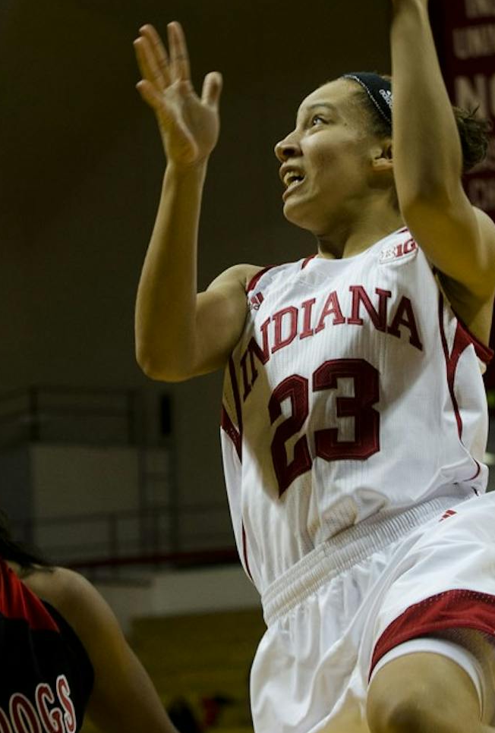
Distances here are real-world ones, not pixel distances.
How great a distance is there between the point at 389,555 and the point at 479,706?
1.26ft

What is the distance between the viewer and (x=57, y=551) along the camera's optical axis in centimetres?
1521

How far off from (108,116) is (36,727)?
45.5ft

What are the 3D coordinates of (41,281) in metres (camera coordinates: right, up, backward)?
(-2.14, 0.89, -17.29)

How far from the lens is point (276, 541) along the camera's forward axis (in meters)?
3.18

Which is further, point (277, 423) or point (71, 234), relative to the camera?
point (71, 234)

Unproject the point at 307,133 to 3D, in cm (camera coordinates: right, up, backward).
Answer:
(12, 47, -338)

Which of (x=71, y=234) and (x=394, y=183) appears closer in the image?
(x=394, y=183)

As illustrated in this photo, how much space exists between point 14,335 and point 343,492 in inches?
561

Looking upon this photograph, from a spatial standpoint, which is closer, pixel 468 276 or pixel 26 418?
pixel 468 276

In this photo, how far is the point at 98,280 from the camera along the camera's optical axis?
17022mm

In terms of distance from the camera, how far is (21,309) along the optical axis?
1719 cm

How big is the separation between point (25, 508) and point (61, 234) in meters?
3.43

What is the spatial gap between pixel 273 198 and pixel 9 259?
10.3 feet

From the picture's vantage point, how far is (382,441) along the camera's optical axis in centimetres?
308

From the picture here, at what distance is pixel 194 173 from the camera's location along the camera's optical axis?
9.92 ft

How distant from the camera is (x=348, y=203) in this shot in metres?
3.37

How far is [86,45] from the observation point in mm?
14743

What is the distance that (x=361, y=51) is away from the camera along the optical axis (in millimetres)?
15263

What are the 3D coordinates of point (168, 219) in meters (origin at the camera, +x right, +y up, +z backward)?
(-0.14, 0.27, -3.04)

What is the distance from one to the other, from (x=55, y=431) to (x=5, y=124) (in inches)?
121
